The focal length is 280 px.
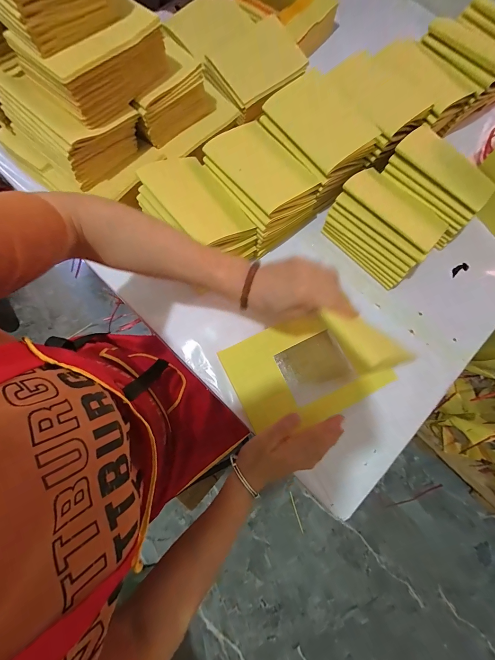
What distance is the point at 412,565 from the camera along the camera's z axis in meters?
1.160

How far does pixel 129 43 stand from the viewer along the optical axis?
0.362 meters

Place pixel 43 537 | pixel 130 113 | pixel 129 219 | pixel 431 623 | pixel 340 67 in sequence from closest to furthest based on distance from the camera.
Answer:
1. pixel 43 537
2. pixel 129 219
3. pixel 130 113
4. pixel 340 67
5. pixel 431 623

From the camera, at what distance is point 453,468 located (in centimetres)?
121.3

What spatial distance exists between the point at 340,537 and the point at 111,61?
1566mm

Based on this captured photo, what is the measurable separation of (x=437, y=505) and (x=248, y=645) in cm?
97.2

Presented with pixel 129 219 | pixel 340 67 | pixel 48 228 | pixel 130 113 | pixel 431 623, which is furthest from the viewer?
pixel 431 623

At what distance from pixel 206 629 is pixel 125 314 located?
4.492 ft

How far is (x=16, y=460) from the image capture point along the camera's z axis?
0.540ft

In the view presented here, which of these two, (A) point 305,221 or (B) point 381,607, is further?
(B) point 381,607

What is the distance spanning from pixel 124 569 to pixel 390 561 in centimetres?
141.1

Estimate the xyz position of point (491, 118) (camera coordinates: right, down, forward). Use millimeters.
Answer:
(532, -461, 618)

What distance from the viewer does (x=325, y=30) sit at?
2.071 ft

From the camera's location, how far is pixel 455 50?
532 mm

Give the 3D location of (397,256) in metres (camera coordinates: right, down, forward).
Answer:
(0.238, -0.116, 0.450)

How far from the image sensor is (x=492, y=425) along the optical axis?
872mm

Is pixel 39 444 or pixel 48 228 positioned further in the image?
pixel 48 228

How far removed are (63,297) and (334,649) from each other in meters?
1.833

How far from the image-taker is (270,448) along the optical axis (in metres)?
0.342

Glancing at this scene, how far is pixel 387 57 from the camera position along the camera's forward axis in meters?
0.497

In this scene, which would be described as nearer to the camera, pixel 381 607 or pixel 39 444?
pixel 39 444

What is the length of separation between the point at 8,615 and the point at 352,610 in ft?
4.933

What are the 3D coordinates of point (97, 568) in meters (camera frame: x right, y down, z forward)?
(-0.099, 0.158, 0.188)
